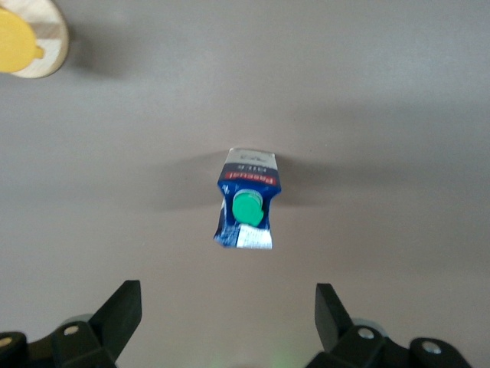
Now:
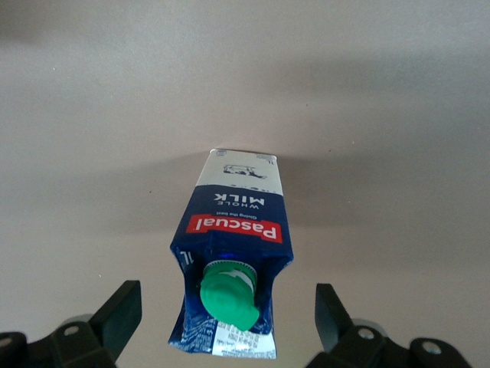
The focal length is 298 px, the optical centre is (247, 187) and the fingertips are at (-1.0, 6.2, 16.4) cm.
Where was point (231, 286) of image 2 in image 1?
[249, 202]
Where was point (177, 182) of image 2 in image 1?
[205, 171]
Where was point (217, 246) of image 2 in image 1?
[241, 185]
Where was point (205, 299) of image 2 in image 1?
[235, 209]
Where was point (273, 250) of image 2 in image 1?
[271, 187]
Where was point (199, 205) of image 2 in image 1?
[229, 169]
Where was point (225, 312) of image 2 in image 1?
[245, 216]
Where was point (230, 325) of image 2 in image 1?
[247, 229]
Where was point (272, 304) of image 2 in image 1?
[269, 217]
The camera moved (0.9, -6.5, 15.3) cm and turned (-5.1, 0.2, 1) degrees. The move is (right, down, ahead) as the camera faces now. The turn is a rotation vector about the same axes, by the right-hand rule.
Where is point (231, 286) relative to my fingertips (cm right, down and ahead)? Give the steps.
Same point in image 1: (249, 202)
Lens distortion: small
With the camera's turn undone = (249, 202) rotated by (5.1, -0.2, -1) degrees = (248, 175)
Shift in y = 175 − 286 = -111 px
Pixels from centre = 175 − 187 = -12 px
Depth = (focal length × move down − pixels from centre × move ahead) / shift = (298 × (-6.5) − (-12) × 15.3) / (-111) = (-1937 − (-183.6)) / (-111) = -1753.4 / (-111) = 15.8 cm
Right of the camera = (x − centre x) × depth / focal length = (231 − 247) × 15.8 / 298 = -0.8 cm
Down from the camera = (y − centre y) × depth / focal length = (286 − 187) × 15.8 / 298 = 5.2 cm
Offset = (right, down, depth) − fingertips = (-0.8, 5.2, 15.8) − (-1.0, 6.2, 16.4) = (0.2, -1.0, -0.6) cm
Between the fingers? yes
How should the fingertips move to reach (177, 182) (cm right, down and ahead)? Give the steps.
Same point in image 1: (205, 171)
Lens distortion: small
With the camera's turn undone = (205, 171) rotated by (5.1, -0.2, -1) degrees = (203, 145)
Shift in y = 145 − 182 = -37 px
Pixels from centre = 145 − 187 = -42 px
Depth = (focal length × move down − pixels from centre × move ahead) / shift = (298 × (-6.5) − (-42) × 15.3) / (-37) = (-1937 − (-642.6)) / (-37) = -1294.4 / (-37) = 35.0 cm
Right of the camera = (x − centre x) × depth / focal length = (177 − 247) × 35.0 / 298 = -8.2 cm
Down from the camera = (y − centre y) × depth / focal length = (182 − 187) × 35.0 / 298 = -0.6 cm
Offset = (right, down, depth) − fingertips = (-8.2, -0.6, 35.0) − (-1.0, 6.2, 16.4) = (-7.2, -6.8, 18.6) cm
Between the fingers? no
